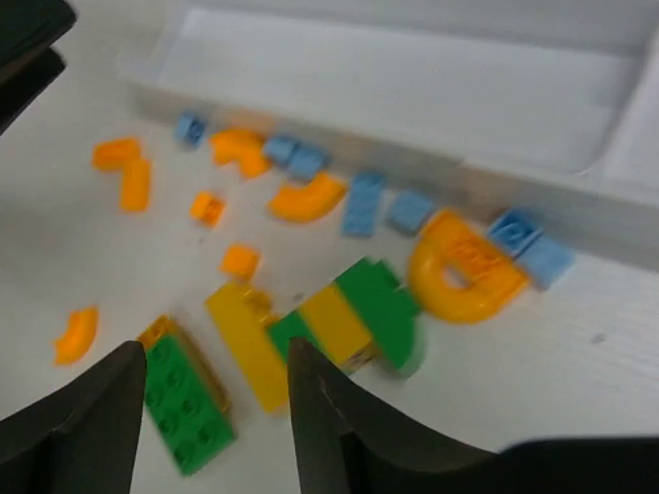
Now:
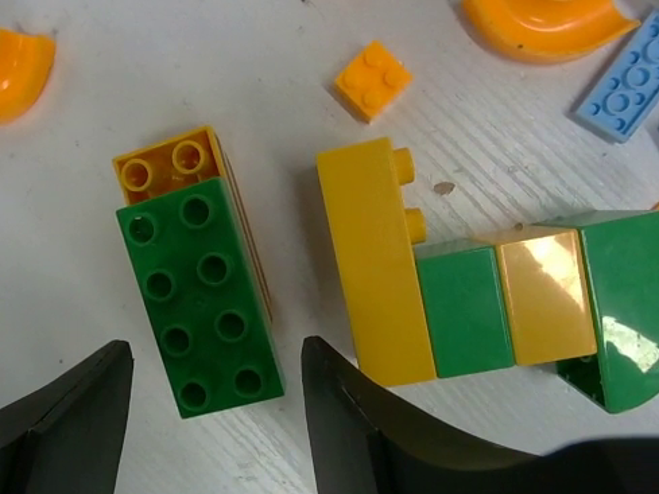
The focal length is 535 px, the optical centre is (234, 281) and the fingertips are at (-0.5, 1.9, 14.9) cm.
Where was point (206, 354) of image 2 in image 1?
[179, 430]
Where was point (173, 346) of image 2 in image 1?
[162, 431]
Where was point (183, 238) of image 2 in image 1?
[155, 370]
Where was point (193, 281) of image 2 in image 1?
[164, 391]
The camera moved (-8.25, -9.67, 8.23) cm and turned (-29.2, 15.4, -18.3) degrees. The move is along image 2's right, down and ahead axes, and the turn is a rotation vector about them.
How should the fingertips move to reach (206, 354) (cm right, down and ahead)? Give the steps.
In image 1: (179, 430)
Lens distortion: small
With the camera's turn undone = (179, 430) rotated by (29.2, -15.4, 18.3) degrees = (22, 103)
Parallax in y = 103 - 354 = -251 px
Pixels from centre = 103 - 281 = -178 px
Depth = (focal length * move down - pixels from centre * move ahead) / parallax = (535 * (-9.67) - (-178) * 8.23) / (-251) = (-5173.45 - (-1464.94)) / (-251) = -3708.51 / (-251) = 14.8 cm
Right of the camera = (x - centre x) * depth / focal length = (206 - 234) * 14.8 / 535 = -0.8 cm
Down from the camera = (y - centre y) * depth / focal length = (354 - 281) * 14.8 / 535 = 2.0 cm
Offset = (right, down, depth) - fingertips = (-0.8, 2.0, 14.8) - (-0.5, 1.9, 14.9) = (-0.3, 0.1, -0.1) cm
Would the fingertips close on that exact spot? yes
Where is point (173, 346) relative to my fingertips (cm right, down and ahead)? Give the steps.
In image 1: (162, 431)
Lens distortion: small
With the camera's turn undone = (162, 431) rotated by (29.2, -15.4, 18.3) degrees = (3, 97)
Parallax in y = 97 - 346 = -249 px
Pixels from centre = 97 - 281 = -184 px
Depth = (focal length * move down - pixels from centre * move ahead) / parallax = (535 * (-9.67) - (-184) * 8.23) / (-249) = (-5173.45 - (-1514.32)) / (-249) = -3659.13 / (-249) = 14.7 cm
Right of the camera = (x - centre x) * depth / focal length = (173 - 234) * 14.7 / 535 = -1.7 cm
Down from the camera = (y - centre y) * depth / focal length = (346 - 281) * 14.7 / 535 = 1.8 cm
Offset = (right, down, depth) - fingertips = (-1.7, 1.8, 14.7) - (-0.5, 1.9, 14.9) = (-1.2, -0.1, -0.2) cm
Would the fingertips close on that exact spot? yes
